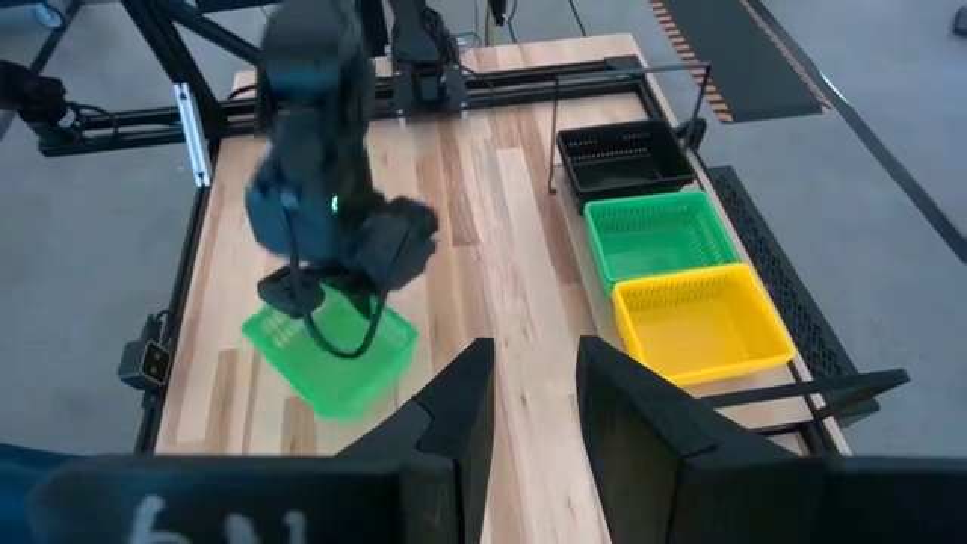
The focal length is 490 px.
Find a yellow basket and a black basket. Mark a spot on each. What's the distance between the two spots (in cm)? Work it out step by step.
Yellow basket: at (703, 331), depth ≈ 54.9 cm
Black basket: at (623, 157), depth ≈ 71.5 cm
Difference across the image ≈ 23.9 cm
Depth difference = 71.5 - 54.9 = 16.6 cm
Total distance = √(difference across the image² + depth difference²) = √(23.9² + 16.6²) = 29.1 cm
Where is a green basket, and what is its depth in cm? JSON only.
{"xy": [659, 234], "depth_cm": 63.7}
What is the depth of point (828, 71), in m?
2.358
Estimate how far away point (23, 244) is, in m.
1.844
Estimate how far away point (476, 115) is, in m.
0.855
